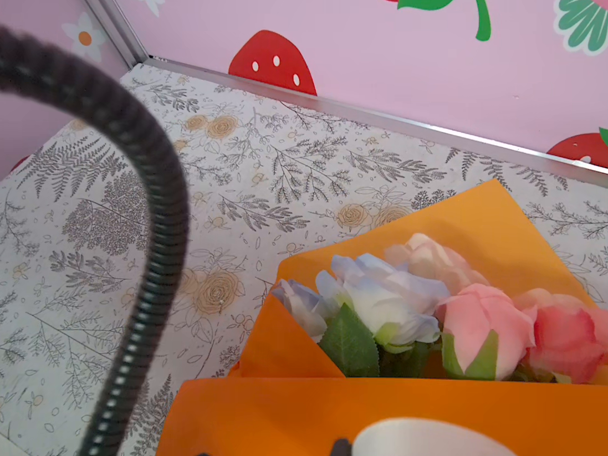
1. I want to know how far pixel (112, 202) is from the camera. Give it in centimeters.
Approximately 45.7 centimeters
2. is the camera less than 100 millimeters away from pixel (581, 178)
No
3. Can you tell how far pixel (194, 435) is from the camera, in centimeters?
Approximately 24.8 centimeters
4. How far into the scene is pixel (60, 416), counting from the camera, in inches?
Approximately 12.7 inches
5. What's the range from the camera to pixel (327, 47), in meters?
Approximately 0.440 meters
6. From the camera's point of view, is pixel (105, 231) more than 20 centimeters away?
Yes
